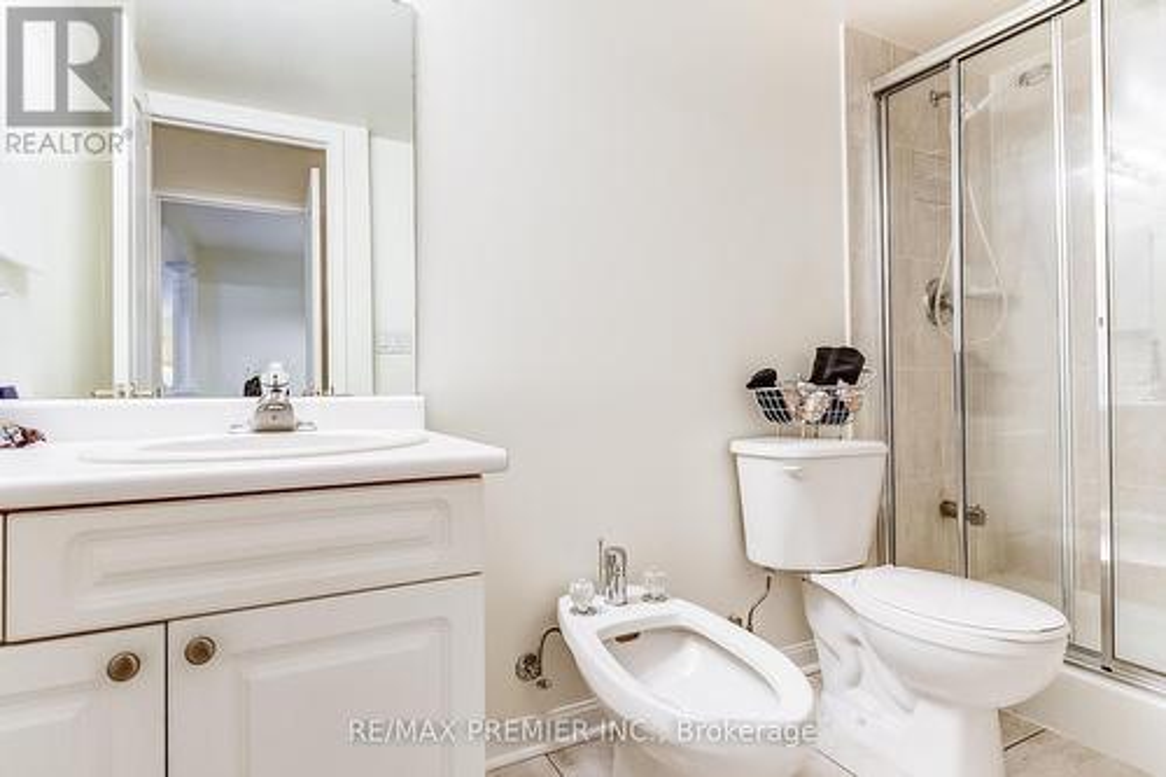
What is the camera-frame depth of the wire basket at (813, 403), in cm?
168.3
